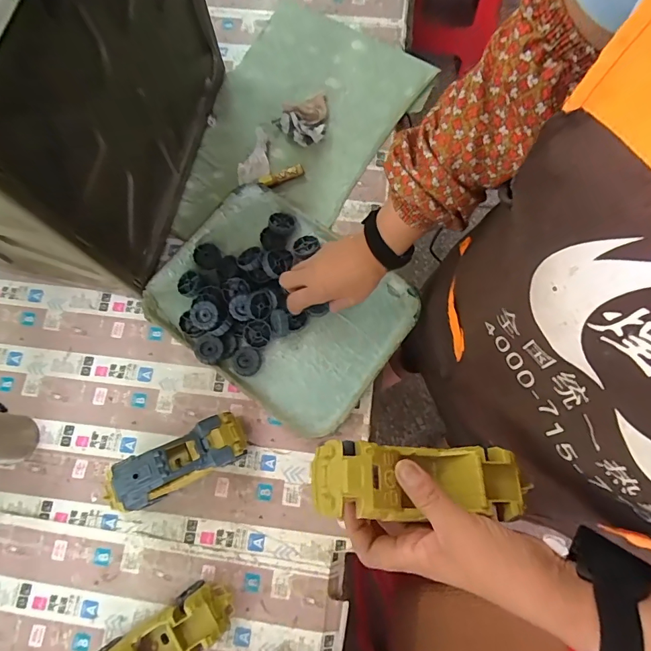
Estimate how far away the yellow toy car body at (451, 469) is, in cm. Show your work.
Edge pixels: (310, 478), (526, 487)
True size ≈ 17.0 cm
Apparent size = √((526 - 310)² + (487 - 478)²) = 216 px
Focal length ≈ 410 px
Depth = focal length · true size / apparent size = 410 · 17.0 / 216 = 32.3 cm
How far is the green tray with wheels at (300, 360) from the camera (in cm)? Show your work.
Edge pixels: (192, 235), (376, 377)
True size ≈ 32.4 cm
Apparent size = √((376 - 192)² + (377 - 235)²) = 232 px
Depth = focal length · true size / apparent size = 410 · 32.4 / 232 = 57.3 cm
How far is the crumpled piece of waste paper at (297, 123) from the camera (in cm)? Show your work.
Edge pixels: (272, 121), (327, 121)
True size ≈ 8.9 cm
Apparent size = 327 - 272 = 55 px
Depth = focal length · true size / apparent size = 410 · 8.9 / 55 = 66.3 cm
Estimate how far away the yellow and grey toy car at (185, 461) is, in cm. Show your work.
Edge pixels: (105, 497), (243, 428)
True size ≈ 19.1 cm
Apparent size = √((243 - 105)² + (497 - 428)²) = 154 px
Depth = focal length · true size / apparent size = 410 · 19.1 / 154 = 50.9 cm
